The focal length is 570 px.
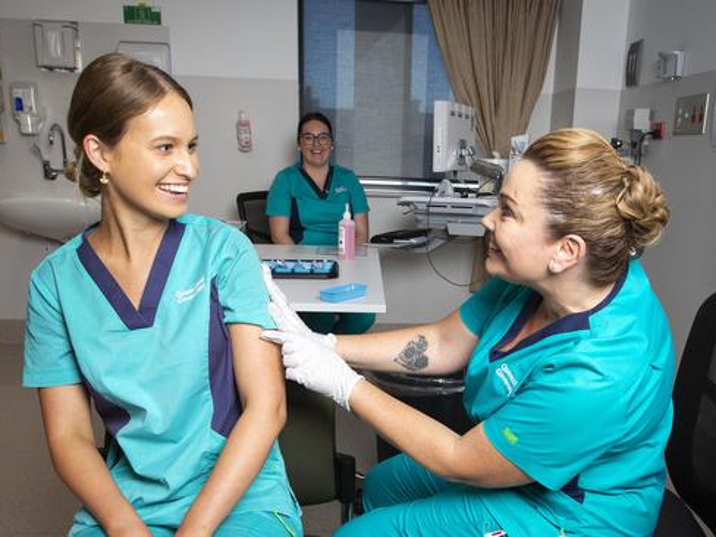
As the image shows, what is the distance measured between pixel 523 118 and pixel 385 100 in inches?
34.1

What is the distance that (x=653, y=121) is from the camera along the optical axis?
2842 millimetres

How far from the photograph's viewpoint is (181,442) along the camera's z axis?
101cm

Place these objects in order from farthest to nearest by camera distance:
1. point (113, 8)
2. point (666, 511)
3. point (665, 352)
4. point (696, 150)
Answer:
1. point (113, 8)
2. point (696, 150)
3. point (666, 511)
4. point (665, 352)

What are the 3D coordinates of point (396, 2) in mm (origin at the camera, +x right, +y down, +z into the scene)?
(241, -1667, 3577)

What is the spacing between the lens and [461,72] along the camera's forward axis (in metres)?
3.49

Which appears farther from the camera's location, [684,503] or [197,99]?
[197,99]

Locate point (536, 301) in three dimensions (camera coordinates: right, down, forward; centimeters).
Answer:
(35, 6, 113)

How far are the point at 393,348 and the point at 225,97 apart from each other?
2523 millimetres

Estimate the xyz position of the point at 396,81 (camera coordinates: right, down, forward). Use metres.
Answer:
(0.25, -1.20, 3.66)

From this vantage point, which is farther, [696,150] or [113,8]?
[113,8]

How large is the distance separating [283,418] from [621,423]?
575mm

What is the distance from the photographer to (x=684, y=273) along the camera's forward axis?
8.36 ft

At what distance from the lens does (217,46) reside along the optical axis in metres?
3.31

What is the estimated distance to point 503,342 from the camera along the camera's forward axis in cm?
109

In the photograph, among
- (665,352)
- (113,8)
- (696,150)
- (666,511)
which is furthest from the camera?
(113,8)

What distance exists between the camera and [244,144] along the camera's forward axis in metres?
3.41

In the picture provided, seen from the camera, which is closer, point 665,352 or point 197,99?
point 665,352

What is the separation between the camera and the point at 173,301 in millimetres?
1011

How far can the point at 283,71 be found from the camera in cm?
339

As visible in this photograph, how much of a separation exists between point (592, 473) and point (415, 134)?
3039 mm

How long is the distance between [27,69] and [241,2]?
1.28 m

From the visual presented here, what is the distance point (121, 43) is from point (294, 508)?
302cm
